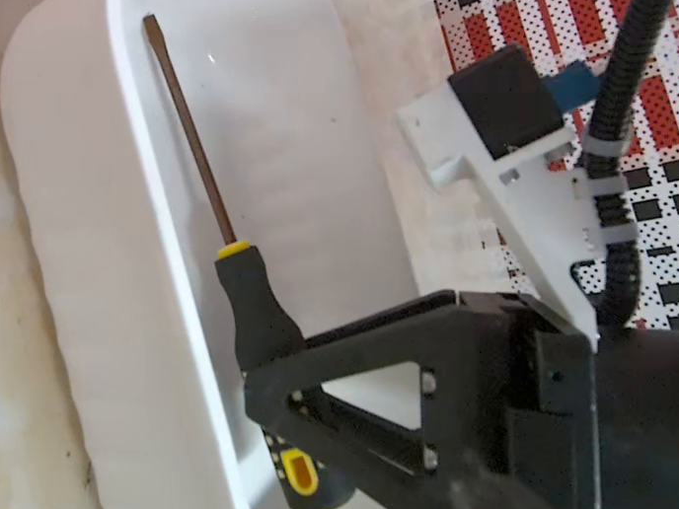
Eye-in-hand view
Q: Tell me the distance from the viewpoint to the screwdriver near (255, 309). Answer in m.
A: I'd say 0.25 meters.
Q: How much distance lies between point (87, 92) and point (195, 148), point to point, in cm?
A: 12 centimeters
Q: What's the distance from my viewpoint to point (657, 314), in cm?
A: It's roughly 77 centimeters from the lens.
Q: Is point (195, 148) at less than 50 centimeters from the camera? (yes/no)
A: Yes
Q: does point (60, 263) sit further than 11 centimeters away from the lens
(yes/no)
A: Yes
